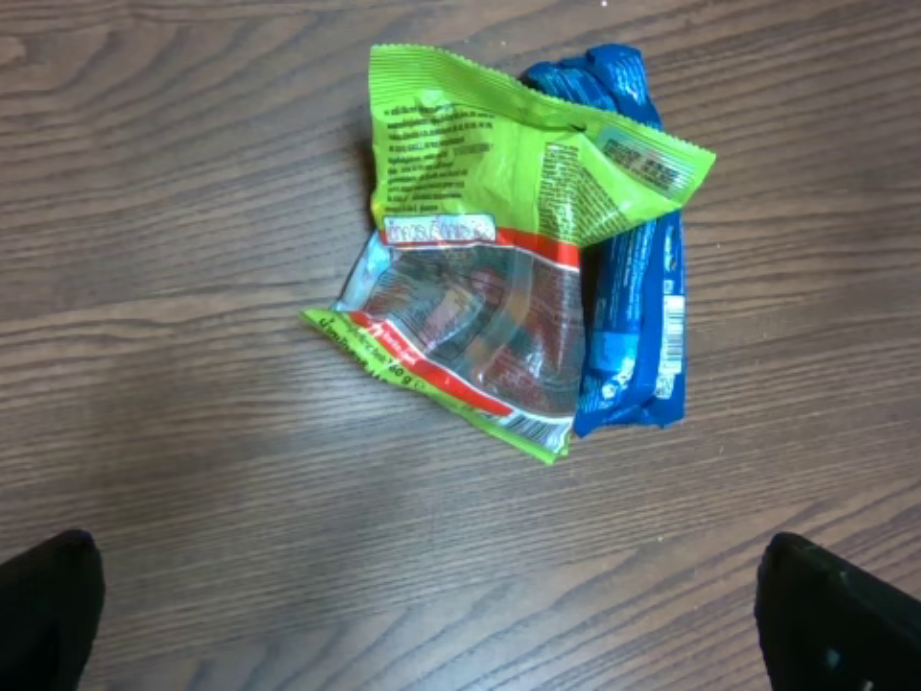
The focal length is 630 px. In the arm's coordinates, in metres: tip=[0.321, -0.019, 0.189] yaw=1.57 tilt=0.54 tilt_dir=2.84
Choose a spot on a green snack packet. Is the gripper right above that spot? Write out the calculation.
Green snack packet: at (522, 173)
Where the gripper would land: (343, 442)
Gap right in the image: about 0.065 m
Gap up in the image: about 0.111 m
Image right, in the arm's axes = (cos(yaw), sin(yaw)) = (cos(1.57), sin(1.57)) = (0.001, 1.000)
Image up, in the arm's axes = (-sin(yaw), cos(yaw)) = (-1.000, 0.001)
Move = gap right * image right + gap up * image up = 0.065 * (0.001, 1.000) + 0.111 * (-1.000, 0.001) = (-0.111, 0.065) m
New position = tip + move = (0.321, -0.019) + (-0.111, 0.065) = (0.210, 0.046) m
Length of the move = sqrt((-0.111)^2 + 0.065^2) = 0.129 m
Lined up (within 0.02 m)? 0.129 >= 0.02, so no
